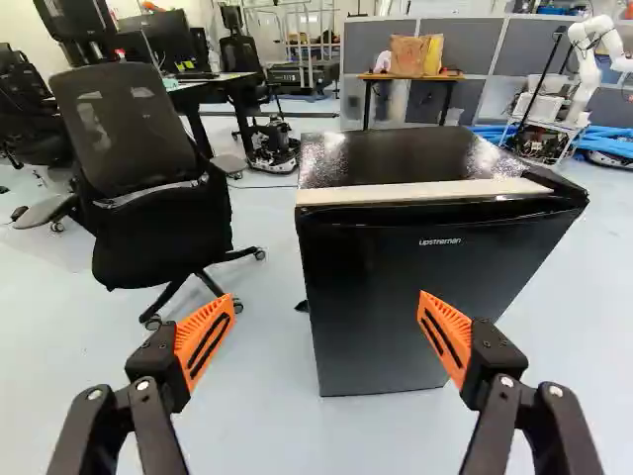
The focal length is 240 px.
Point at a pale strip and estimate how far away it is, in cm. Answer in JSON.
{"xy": [415, 191], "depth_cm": 38.4}
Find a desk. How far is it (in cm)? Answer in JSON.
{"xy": [213, 83], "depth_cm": 177.7}
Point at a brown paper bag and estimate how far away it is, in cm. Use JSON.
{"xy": [406, 55], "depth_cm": 221.9}
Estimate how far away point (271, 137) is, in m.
2.359
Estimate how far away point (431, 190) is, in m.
0.385
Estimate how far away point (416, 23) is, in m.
2.326
